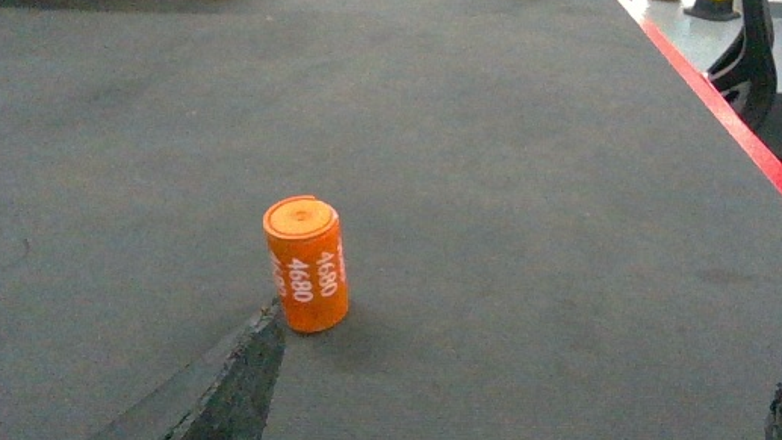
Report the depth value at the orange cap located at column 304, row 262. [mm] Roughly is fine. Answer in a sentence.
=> That's 368mm.
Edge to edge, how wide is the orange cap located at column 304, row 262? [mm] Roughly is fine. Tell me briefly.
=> Best guess: 43mm.
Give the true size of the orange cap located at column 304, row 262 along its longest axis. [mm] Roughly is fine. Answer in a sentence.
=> It measures roughly 90mm.
